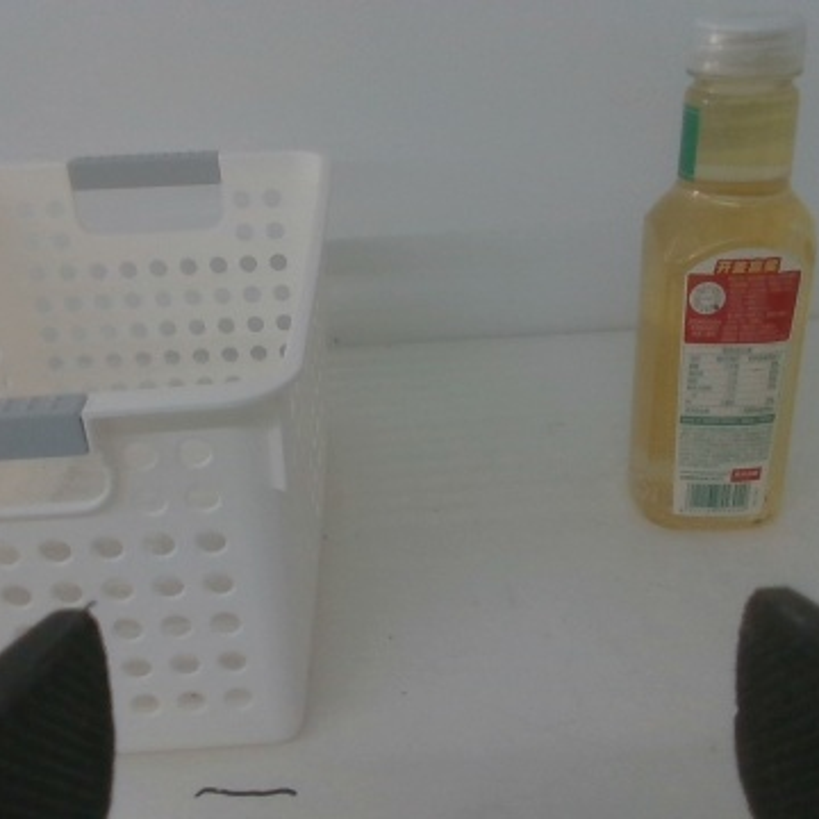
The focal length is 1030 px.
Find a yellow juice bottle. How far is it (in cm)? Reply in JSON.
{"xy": [726, 271], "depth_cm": 37.8}
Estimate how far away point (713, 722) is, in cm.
34.8
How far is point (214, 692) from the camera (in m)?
0.33
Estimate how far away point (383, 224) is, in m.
0.61
